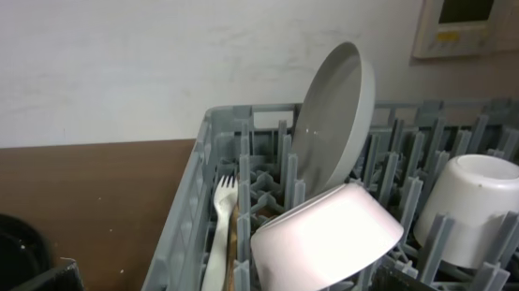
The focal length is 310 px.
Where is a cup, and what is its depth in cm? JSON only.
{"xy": [481, 186], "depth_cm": 24.5}
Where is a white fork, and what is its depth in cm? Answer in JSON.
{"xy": [225, 196], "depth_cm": 34.0}
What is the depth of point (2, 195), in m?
0.485
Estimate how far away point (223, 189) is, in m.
0.345
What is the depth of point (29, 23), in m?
0.532
